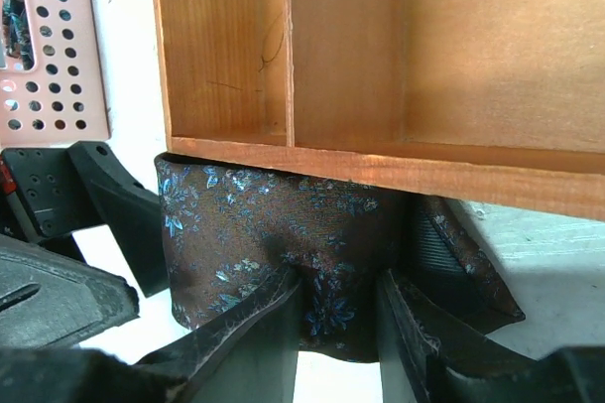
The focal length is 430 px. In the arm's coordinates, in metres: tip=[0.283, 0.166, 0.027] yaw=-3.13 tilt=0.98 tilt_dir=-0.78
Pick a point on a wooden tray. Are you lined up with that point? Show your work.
Wooden tray: pixel (568, 99)
Where the gripper would land, going straight down: (388, 259)
Error right in the picture ~ 0.063 m
Error up in the picture ~ 0.057 m
Picture right, in the arm's axes = (cos(yaw), sin(yaw)) = (cos(-3.13), sin(-3.13)) = (-1.000, -0.012)
Picture up, in the arm's axes = (-sin(yaw), cos(yaw)) = (0.012, -1.000)
Move = error right * picture right + error up * picture up = 0.063 * (-1.000, -0.012) + 0.057 * (0.012, -1.000) = (-0.062, -0.058) m
New position = tip + move = (0.283, 0.166) + (-0.062, -0.058) = (0.221, 0.108) m
Distance to move = sqrt((-0.062)**2 + (-0.058)**2) = 0.085 m
Lined up (within 0.02 m)? 0.085 >= 0.02, so no
